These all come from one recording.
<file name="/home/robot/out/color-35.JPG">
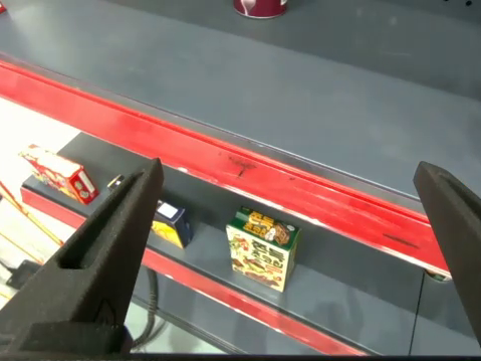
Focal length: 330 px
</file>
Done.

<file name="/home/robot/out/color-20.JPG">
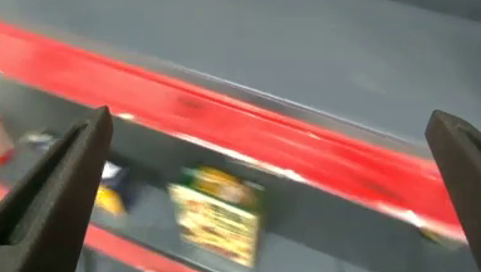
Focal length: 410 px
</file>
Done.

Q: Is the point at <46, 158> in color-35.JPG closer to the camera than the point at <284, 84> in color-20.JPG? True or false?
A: False
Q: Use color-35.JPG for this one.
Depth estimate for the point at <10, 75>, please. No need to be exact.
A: About 35cm
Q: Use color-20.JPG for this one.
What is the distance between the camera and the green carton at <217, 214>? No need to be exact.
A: About 55cm
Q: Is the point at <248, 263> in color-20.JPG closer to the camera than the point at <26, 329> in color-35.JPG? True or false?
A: False
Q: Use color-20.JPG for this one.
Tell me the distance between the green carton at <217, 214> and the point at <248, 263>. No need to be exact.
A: About 10cm
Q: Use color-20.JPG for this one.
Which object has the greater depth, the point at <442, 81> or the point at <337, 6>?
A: The point at <337, 6>
